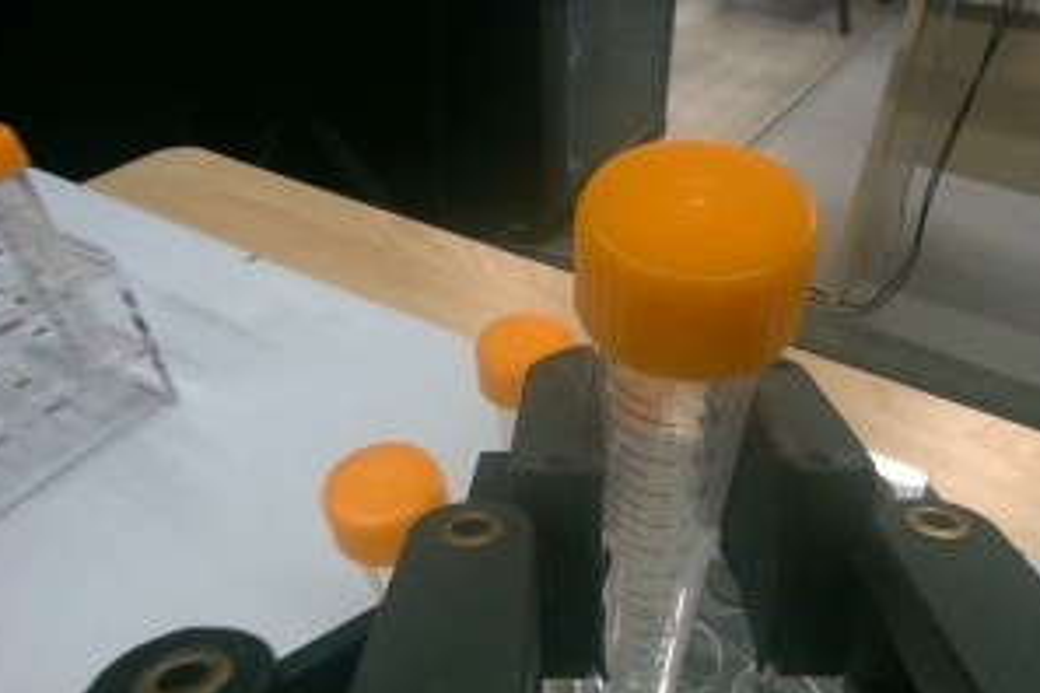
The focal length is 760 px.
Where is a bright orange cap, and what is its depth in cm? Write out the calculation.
Pixel: (695, 215)
Edge pixels: (576, 260), (814, 260)
Span in pixels = 814 − 576 = 238 px
Real span ≈ 1.7 cm
Depth = focal length × real span / span in pixels = 760 × 1.7 / 238 = 5.4 cm
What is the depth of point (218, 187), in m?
0.514
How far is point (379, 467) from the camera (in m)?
0.133
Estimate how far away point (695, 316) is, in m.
0.054
